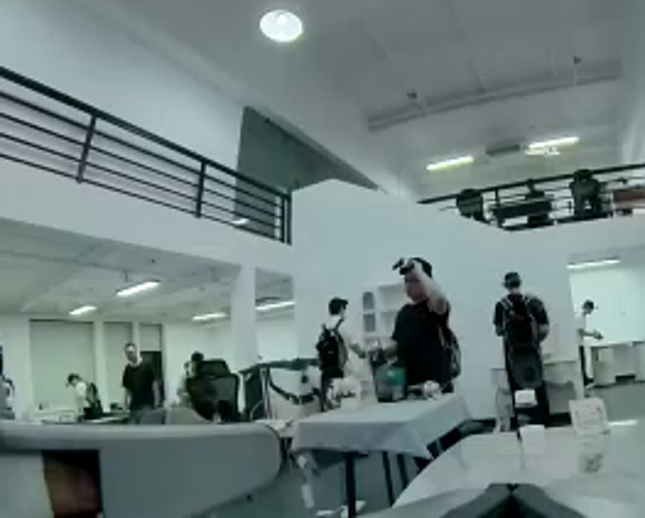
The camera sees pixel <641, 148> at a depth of 4582 mm.
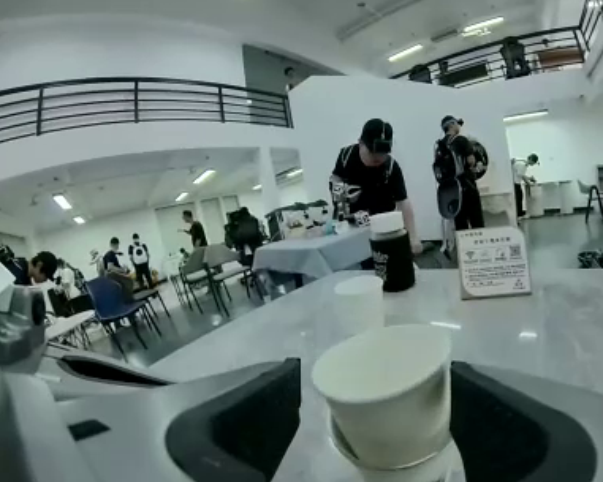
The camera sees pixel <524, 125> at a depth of 3053 mm.
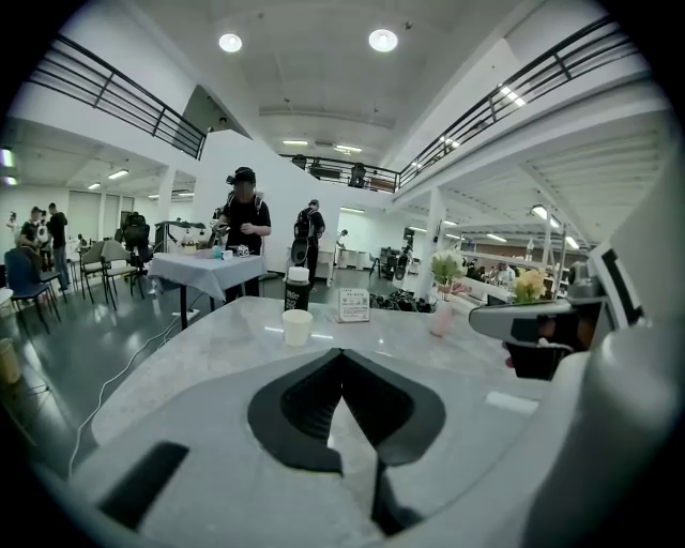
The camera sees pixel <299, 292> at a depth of 506 mm.
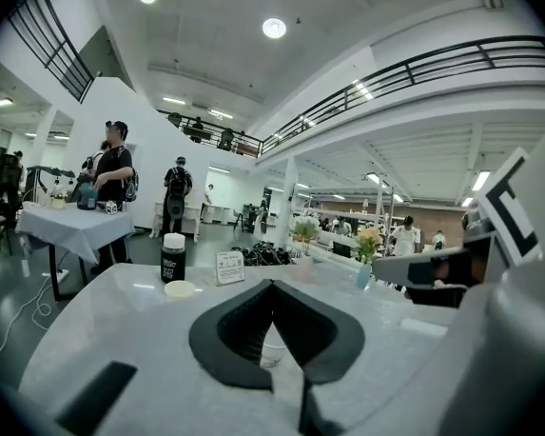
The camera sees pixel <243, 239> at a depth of 4065 mm.
